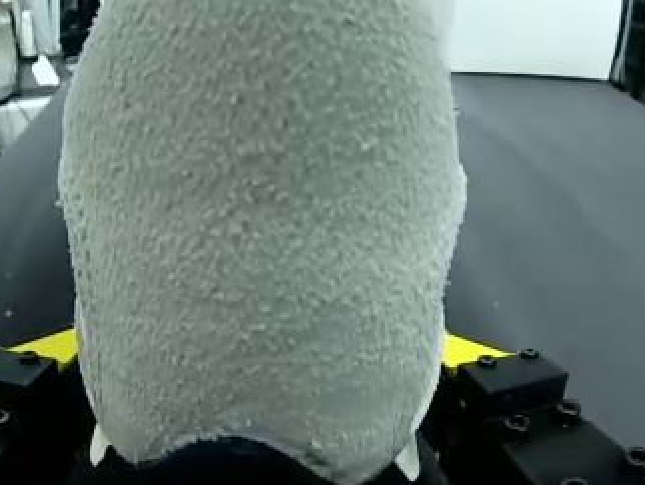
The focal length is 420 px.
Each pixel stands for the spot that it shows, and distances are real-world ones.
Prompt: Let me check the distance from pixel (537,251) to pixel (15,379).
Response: Approximately 208 mm

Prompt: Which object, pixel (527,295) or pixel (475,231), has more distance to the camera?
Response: Pixel (475,231)

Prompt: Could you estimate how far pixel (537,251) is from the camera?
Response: Approximately 190 mm

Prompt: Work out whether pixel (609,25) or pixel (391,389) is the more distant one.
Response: Pixel (609,25)

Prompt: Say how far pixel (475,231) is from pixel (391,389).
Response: Approximately 151 mm

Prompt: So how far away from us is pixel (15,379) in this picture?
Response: Approximately 62 mm

